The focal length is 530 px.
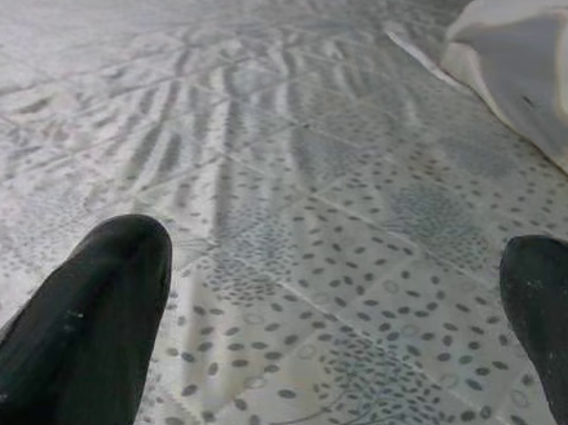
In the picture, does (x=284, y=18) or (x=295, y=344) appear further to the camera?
(x=284, y=18)

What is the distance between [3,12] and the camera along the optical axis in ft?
2.919

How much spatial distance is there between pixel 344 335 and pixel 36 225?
0.243 metres

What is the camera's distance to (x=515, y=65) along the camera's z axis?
1.691 feet

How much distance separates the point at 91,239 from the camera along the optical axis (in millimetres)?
87

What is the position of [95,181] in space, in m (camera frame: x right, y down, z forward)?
(-0.159, -0.026, 0.446)

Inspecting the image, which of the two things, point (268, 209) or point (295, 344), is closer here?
point (295, 344)

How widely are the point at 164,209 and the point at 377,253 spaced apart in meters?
0.167

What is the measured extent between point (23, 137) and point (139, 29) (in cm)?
36.9

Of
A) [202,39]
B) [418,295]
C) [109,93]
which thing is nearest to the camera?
[418,295]

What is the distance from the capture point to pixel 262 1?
0.964 m

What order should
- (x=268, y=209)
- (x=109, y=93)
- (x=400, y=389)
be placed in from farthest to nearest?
1. (x=109, y=93)
2. (x=268, y=209)
3. (x=400, y=389)

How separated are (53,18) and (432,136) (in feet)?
2.168

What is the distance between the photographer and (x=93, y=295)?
0.234 feet

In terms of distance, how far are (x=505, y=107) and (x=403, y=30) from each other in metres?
0.350

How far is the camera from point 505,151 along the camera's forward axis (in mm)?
504

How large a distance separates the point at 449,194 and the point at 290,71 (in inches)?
12.46

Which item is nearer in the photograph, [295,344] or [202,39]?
[295,344]

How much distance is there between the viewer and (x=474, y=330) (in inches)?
12.07

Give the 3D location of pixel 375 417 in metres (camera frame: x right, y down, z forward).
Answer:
(0.046, 0.103, 0.259)

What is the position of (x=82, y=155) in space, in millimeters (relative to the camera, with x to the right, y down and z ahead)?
(-184, -52, 485)

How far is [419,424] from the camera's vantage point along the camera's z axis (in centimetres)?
25.5

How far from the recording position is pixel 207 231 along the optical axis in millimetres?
386
